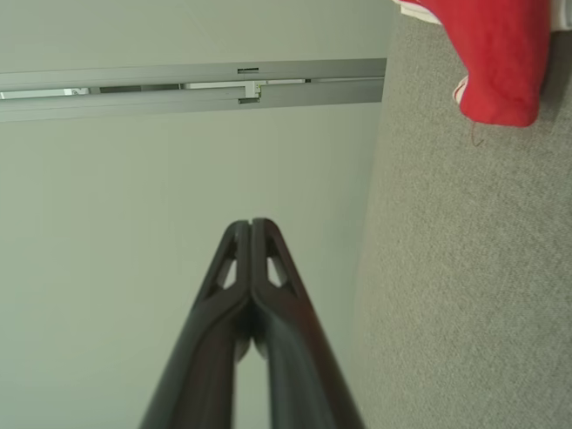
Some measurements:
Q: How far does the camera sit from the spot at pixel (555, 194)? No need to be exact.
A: 7in
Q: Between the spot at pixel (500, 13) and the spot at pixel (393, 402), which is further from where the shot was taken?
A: the spot at pixel (393, 402)
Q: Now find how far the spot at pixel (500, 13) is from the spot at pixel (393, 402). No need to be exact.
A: 12in
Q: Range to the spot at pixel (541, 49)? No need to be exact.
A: 6in
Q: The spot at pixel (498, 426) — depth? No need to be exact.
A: 9in
